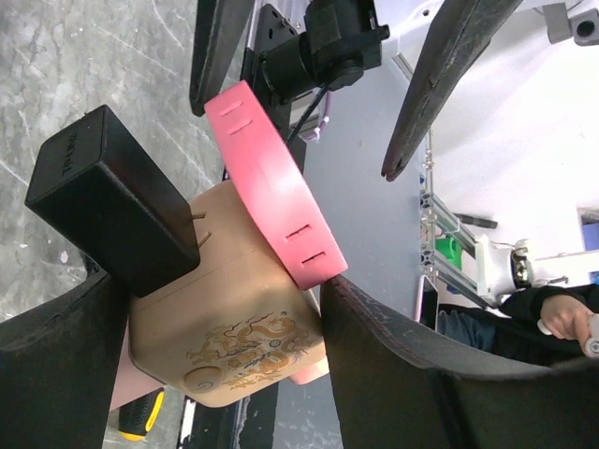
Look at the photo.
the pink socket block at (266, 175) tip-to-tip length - 7 centimetres
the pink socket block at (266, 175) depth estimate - 11 centimetres
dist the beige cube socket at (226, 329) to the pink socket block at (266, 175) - 5 centimetres
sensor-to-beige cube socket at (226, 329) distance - 12 centimetres
